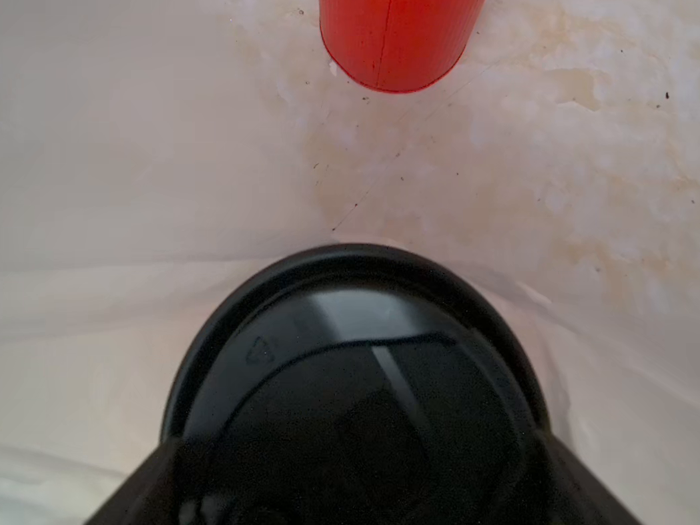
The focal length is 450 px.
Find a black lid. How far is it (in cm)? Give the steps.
Position in the image: (355, 407)
Edges: (163, 433), (532, 433)
Apparent span = 532 - 163 = 369 px
Real span ≈ 8.1 cm
Distance from the camera = focal length * real span / apparent span = 450 * 8.1 / 369 = 9.9 cm
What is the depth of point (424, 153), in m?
0.303
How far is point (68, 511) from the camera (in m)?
0.249
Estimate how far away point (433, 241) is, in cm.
29.0
